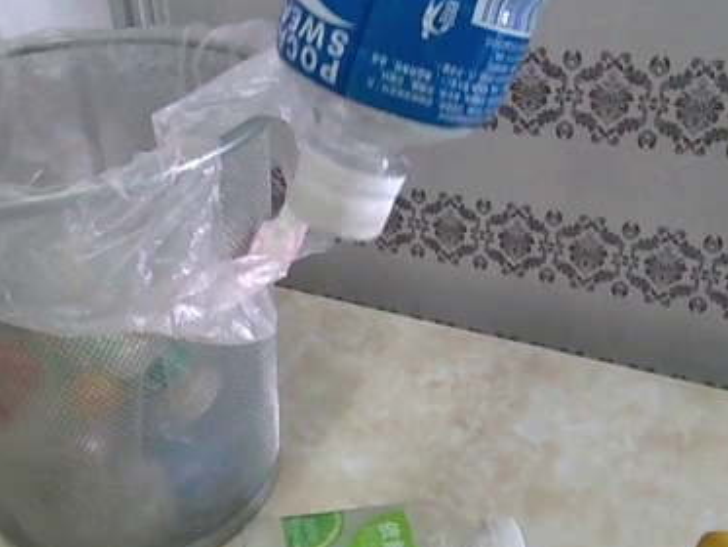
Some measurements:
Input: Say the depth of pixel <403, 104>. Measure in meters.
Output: about 0.187 meters
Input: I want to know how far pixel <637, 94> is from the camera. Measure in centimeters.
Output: about 57.7 centimeters
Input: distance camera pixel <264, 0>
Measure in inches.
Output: about 25.9 inches
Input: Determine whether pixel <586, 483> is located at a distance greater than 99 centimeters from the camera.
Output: nope
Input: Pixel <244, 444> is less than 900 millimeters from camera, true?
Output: yep
